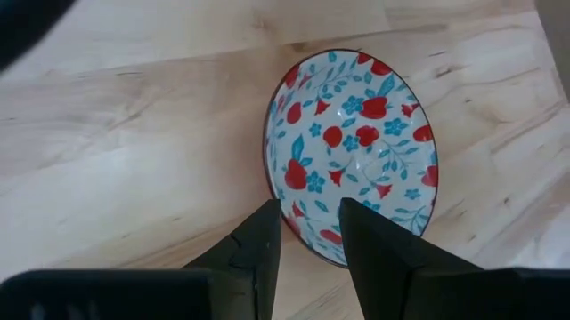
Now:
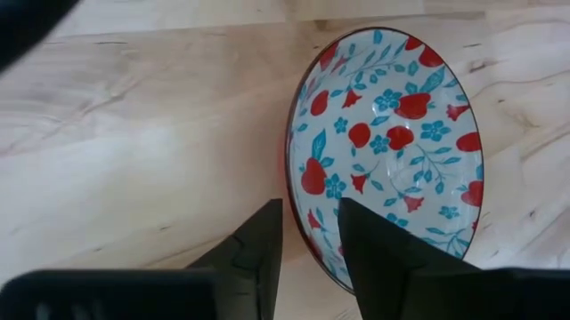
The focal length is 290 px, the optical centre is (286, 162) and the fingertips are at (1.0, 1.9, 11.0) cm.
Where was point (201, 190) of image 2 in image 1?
[201, 188]
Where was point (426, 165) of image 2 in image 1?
[391, 157]
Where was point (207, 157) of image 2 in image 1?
[204, 161]
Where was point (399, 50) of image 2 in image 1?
[353, 64]
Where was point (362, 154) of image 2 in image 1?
[337, 152]
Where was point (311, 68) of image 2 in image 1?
[278, 88]
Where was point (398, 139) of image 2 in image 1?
[366, 136]
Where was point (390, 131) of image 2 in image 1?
[358, 130]
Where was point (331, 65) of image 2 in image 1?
[297, 82]
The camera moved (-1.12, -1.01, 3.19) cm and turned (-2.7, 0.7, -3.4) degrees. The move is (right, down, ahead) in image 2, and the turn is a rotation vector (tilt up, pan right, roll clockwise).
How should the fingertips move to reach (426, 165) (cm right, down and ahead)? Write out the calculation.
Same point in image 1: (391, 157)
Lens distortion: small
Corrected for the turn = (391, 157) rotated by (2.7, -0.7, 3.4) degrees = (388, 149)
Parallax in x = 388 - 426 = -38 px
Pixels from centre = 388 - 286 = 102 px
Depth = (focal length * move right - pixels from centre * move ahead) / parallax = (290 * (-1.12) - 102 * 3.19) / (-38) = (-324.8 - 325.38) / (-38) = -650.18 / (-38) = 17.1 cm
Right of the camera = (x - centre x) * depth / focal length = (426 - 286) * 17.1 / 290 = 8.3 cm
Down from the camera = (y - centre y) * depth / focal length = (165 - 162) * 17.1 / 290 = 0.2 cm
From the fingertips = (right, down, depth) - fingertips = (8.3, 0.2, 17.1) - (1.0, 1.9, 11.0) = (7.3, -1.7, 6.1) cm
Between the fingers? no
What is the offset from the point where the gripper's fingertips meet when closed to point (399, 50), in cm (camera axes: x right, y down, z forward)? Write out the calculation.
Same point in image 1: (353, 64)
Lens distortion: small
Corrected for the turn = (353, 64) rotated by (2.7, -0.7, 3.4) degrees = (357, 53)
Parallax in x = 357 - 399 = -42 px
Pixels from centre = 357 - 286 = 71 px
Depth = (focal length * move right - pixels from centre * move ahead) / parallax = (290 * (-1.12) - 71 * 3.19) / (-42) = (-324.8 - 226.49) / (-42) = -551.29 / (-42) = 13.1 cm
Right of the camera = (x - centre x) * depth / focal length = (399 - 286) * 13.1 / 290 = 5.1 cm
Down from the camera = (y - centre y) * depth / focal length = (50 - 162) * 13.1 / 290 = -5.1 cm
From the fingertips = (right, down, depth) - fingertips = (5.1, -5.1, 13.1) - (1.0, 1.9, 11.0) = (4.1, -7.0, 2.1) cm
Between the fingers? no
